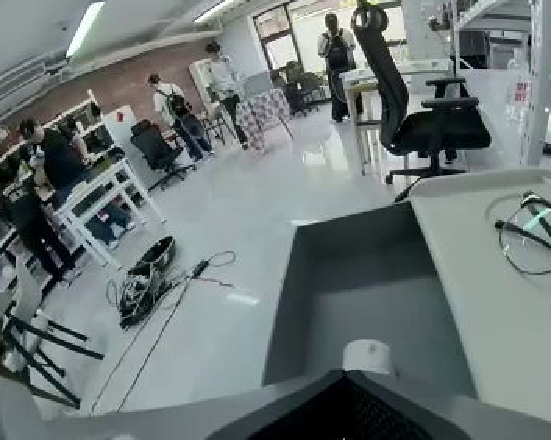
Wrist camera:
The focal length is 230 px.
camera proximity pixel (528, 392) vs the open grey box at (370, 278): Pixel (528, 392)
